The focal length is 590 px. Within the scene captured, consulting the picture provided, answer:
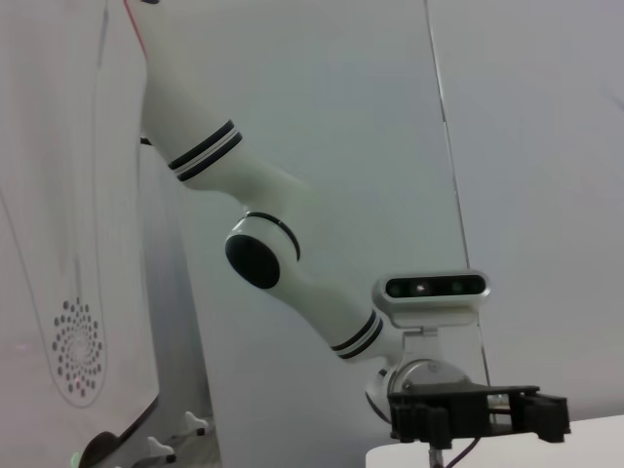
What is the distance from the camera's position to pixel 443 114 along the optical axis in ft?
2.735

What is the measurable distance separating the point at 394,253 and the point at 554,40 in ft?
1.201

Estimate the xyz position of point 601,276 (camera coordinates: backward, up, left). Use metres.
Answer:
(-0.819, -0.056, -0.388)

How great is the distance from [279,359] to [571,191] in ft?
1.554

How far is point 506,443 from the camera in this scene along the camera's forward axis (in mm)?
734

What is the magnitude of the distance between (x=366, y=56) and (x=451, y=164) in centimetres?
19.5

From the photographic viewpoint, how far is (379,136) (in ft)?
2.751

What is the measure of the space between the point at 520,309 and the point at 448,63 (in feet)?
1.176

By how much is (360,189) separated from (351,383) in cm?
27.9

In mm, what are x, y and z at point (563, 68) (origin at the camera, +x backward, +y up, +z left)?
(-822, 230, -337)

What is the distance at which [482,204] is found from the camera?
831 mm

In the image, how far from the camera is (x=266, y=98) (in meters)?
0.844

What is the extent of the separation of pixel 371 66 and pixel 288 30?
0.425ft

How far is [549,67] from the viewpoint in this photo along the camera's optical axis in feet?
2.702

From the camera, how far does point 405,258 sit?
84.1 cm

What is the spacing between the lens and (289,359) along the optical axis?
857 mm

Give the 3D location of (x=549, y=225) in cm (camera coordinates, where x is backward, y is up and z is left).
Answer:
(-82.4, 1.3, -32.0)

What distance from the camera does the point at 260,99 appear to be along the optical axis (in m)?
0.845
